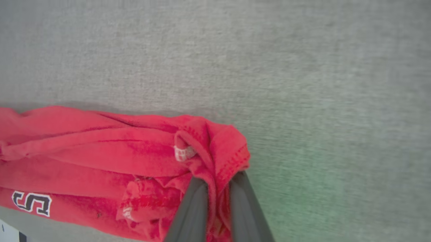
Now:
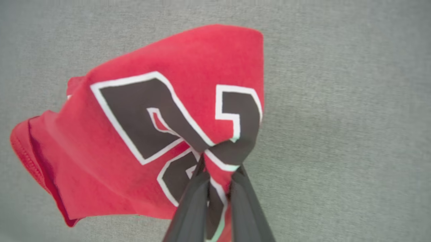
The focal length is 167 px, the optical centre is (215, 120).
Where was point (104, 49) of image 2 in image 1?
[100, 12]
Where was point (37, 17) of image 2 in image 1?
out of view
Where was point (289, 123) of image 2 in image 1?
[378, 89]
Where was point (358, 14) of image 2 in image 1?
out of view
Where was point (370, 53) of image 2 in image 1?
out of view
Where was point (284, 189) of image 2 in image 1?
[369, 195]
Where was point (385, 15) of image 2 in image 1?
out of view
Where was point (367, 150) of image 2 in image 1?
out of view
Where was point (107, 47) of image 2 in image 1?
[104, 9]
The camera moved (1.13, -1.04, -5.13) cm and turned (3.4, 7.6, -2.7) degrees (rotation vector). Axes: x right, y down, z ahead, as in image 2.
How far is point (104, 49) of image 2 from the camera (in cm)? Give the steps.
Same point in image 1: (100, 12)
Lens distortion: small
Corrected for the turn = (100, 12) rotated by (-3.4, -7.6, 2.7) degrees = (75, 9)
Shift in y = 9 − 49 = -40 px
Pixels from centre = 9 − 120 = -111 px
Depth = (focal length × move down − pixels from centre × move ahead) ÷ shift = (167 × (-1.04) − (-111) × (-5.13)) ÷ (-40) = (-173.68 − 569.43) ÷ (-40) = -743.11 ÷ (-40) = 18.6 cm
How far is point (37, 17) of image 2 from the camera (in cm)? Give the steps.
Same point in image 1: out of view, so can't triangulate
Depth ≈ 19.9 cm
